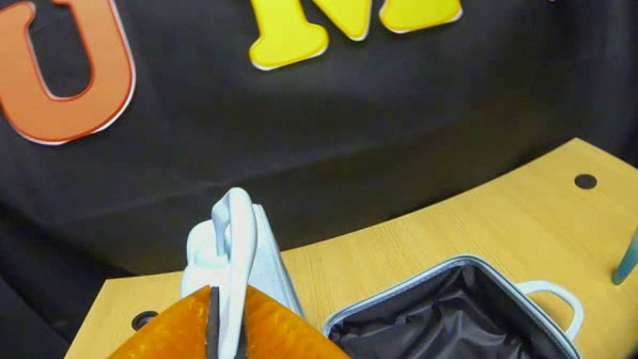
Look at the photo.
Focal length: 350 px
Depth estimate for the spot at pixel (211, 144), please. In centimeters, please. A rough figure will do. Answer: It's 46 cm away.
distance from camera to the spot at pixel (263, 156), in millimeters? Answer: Roughly 481 mm from the viewpoint.
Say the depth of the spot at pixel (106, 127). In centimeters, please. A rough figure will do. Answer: Somewhere near 42 cm.
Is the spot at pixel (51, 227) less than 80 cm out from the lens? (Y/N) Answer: Y
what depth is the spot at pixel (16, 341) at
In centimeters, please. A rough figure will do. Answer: The spot at pixel (16, 341) sits about 42 cm away.
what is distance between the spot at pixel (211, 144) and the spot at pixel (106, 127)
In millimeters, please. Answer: Around 163 mm.
